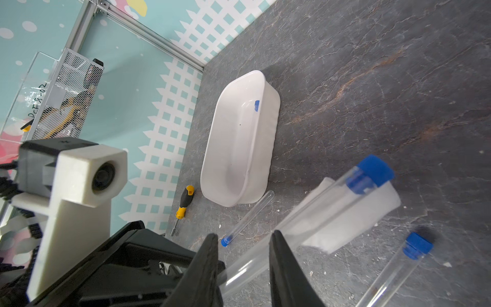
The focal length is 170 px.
Operator: how big is the blue cap @ <418, 246> lengthwise
Robot: 0.021 metres
Operator: Find the real distance, not the image one, between the blue cap @ <418, 246> and the tube @ <268, 196>.
a) 0.190 metres
b) 0.310 metres
c) 0.117 metres
Robot: a
Operator: How far away does the tube @ <268, 196> sit from the point where this was shot?
a) 0.310 metres
b) 0.168 metres
Robot: a
